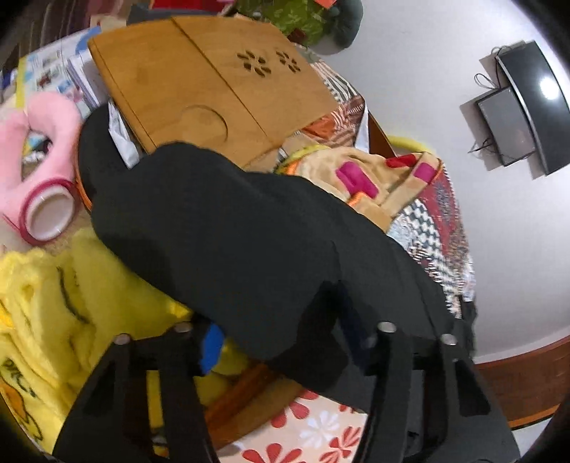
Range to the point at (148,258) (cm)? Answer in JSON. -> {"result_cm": 8.4}
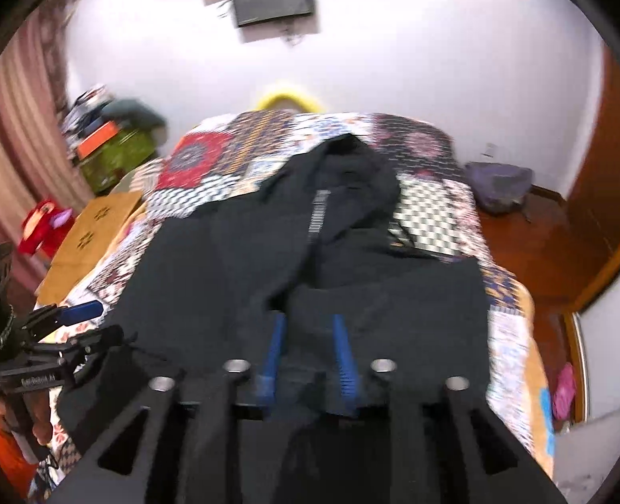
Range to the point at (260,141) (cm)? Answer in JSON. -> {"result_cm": 57.5}
